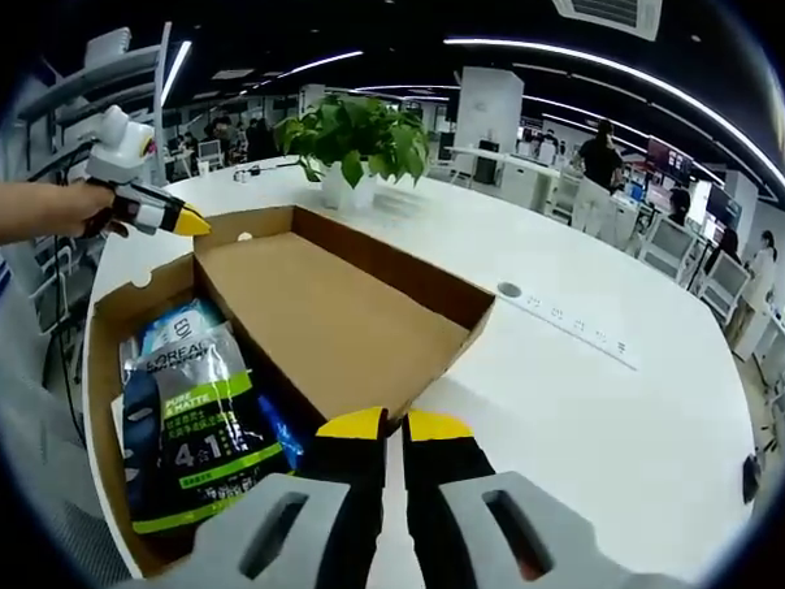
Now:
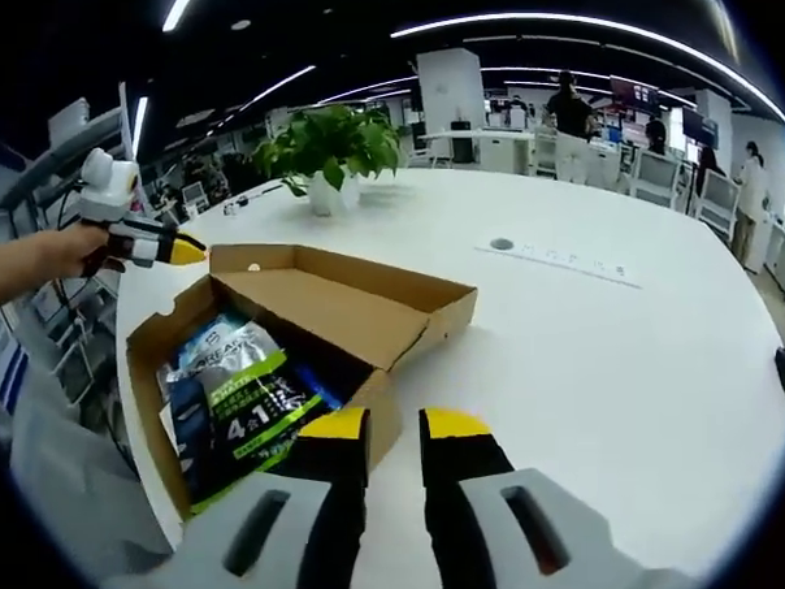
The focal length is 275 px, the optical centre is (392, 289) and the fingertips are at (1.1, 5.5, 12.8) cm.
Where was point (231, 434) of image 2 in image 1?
[179, 459]
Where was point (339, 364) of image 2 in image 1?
[303, 413]
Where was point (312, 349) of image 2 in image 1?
[278, 385]
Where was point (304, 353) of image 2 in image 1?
[270, 386]
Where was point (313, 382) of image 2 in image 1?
[276, 423]
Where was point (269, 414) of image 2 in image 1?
[222, 449]
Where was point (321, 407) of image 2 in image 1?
[280, 457]
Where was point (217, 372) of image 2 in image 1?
[176, 377]
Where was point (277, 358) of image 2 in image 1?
[242, 381]
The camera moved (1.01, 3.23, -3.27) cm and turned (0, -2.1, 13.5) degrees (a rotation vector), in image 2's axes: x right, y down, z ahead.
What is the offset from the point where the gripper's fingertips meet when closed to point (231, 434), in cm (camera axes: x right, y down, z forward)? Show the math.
Same point in image 1: (179, 459)
Lens distortion: too large to triangulate
Estimated depth: about 13.8 cm
Right of the camera: about -10.6 cm
Down from the camera: about 9.5 cm
Offset = (right, down, depth) - fingertips = (-10.6, 9.5, 13.8) - (1.1, 5.5, 12.8) = (-11.7, 4.0, 1.0) cm
Between the fingers? no
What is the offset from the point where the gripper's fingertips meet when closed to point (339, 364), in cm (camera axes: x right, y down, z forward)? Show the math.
Same point in image 1: (303, 413)
Lens distortion: too large to triangulate
Estimated depth: about 17.7 cm
Right of the camera: about -3.6 cm
Down from the camera: about 5.1 cm
Offset = (right, down, depth) - fingertips = (-3.6, 5.1, 17.7) - (1.1, 5.5, 12.8) = (-4.7, -0.4, 4.9) cm
Between the fingers? no
